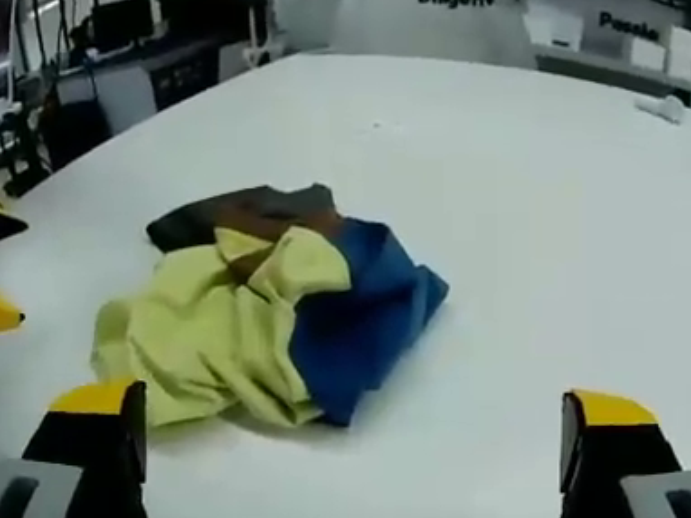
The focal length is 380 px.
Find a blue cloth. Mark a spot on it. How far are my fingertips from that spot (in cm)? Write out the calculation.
Where the fingertips would meet: pixel (377, 372), depth ≈ 12.8 cm
Blue cloth: pixel (351, 334), depth ≈ 19.4 cm
Ahead = object depth − fingertip depth = 19.4 − 12.8 = 6.6 cm
Right of the fingertips ≈ -0.8 cm
Down from the fingertips ≈ 0.6 cm
Straight-line distance = √(ahead² + right² + down²) = √(6.6² + (-0.8)² + 0.6²) = 6.7 cm
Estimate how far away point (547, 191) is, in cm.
37.5
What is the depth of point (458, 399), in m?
0.191
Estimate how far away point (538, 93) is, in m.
0.719
